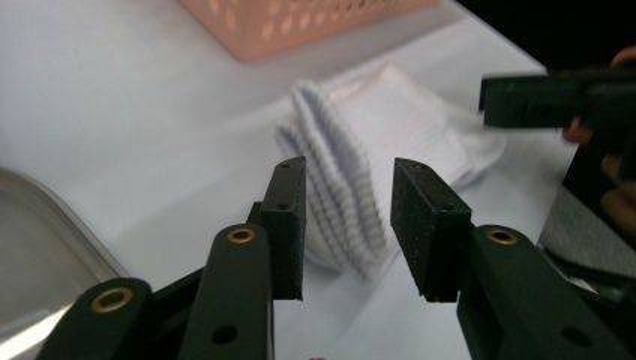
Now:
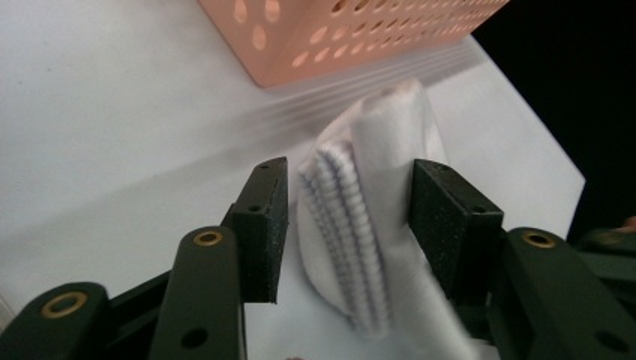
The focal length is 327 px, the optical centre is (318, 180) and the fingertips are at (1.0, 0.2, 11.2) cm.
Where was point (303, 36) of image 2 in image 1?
[262, 8]
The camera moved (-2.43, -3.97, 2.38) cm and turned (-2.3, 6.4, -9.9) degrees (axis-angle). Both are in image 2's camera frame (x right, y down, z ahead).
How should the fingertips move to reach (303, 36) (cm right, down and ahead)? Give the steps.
Match in image 1: (262, 8)
Lens distortion: small
Corrected for the turn = (262, 8) rotated by (2.3, -6.4, 9.9) degrees = (255, -24)
Parallax in y = -24 − 36 = -60 px
Pixels from centre = -24 − 180 = -204 px
Depth = (focal length × move down − pixels from centre × move ahead) ÷ parallax = (327 × (-3.97) − (-204) × 2.38) ÷ (-60) = (-1298.19 − (-485.52)) ÷ (-60) = -812.67 ÷ (-60) = 13.5 cm
Right of the camera = (x − centre x) × depth ÷ focal length = (303 − 318) × 13.5 ÷ 327 = -0.6 cm
Down from the camera = (y − centre y) × depth ÷ focal length = (36 − 180) × 13.5 ÷ 327 = -5.9 cm
Offset = (right, down, depth) − fingertips = (-0.6, -5.9, 13.5) − (1.0, 0.2, 11.2) = (-1.6, -6.1, 2.3) cm
Between the fingers? no
